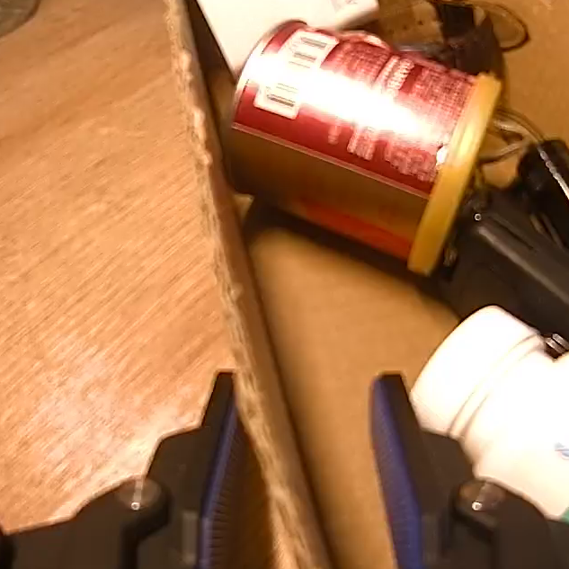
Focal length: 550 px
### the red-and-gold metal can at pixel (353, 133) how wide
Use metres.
0.060 metres or so.

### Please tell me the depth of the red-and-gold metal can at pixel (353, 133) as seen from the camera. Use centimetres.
Roughly 12.4 centimetres.

